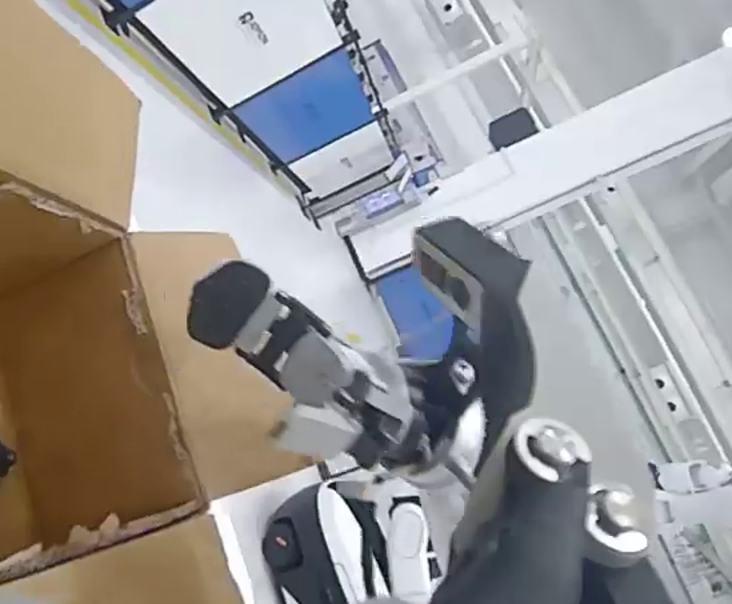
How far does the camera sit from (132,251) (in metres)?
0.489

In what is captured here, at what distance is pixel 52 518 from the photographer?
1.529 feet

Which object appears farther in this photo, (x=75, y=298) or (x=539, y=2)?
(x=539, y=2)

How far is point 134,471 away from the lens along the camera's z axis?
45.9 cm

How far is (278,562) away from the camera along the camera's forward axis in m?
2.300

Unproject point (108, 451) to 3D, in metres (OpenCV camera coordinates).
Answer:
(-0.190, 0.115, 0.463)

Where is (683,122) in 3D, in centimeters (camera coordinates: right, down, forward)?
(269.5, -157.1, 611.1)

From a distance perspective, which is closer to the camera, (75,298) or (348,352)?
(348,352)

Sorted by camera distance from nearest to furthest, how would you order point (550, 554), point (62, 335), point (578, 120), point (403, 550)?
1. point (550, 554)
2. point (62, 335)
3. point (403, 550)
4. point (578, 120)

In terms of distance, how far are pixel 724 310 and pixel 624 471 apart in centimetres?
811.4

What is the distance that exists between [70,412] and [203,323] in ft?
0.601

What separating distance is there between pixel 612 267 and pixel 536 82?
227.2 centimetres

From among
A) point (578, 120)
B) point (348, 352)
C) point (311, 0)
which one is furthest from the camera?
point (578, 120)

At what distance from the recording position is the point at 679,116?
20.073 ft

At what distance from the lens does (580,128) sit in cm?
639.4

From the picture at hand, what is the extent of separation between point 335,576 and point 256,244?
215.0cm

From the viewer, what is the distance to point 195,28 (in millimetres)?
3247

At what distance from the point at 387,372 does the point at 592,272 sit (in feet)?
25.794

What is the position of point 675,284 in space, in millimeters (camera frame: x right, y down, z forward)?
(3177, -209, 7616)

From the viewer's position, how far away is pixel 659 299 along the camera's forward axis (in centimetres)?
764.1

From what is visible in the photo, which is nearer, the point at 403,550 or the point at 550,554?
the point at 550,554

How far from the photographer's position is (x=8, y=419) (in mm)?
486

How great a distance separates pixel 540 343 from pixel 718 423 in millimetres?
8359
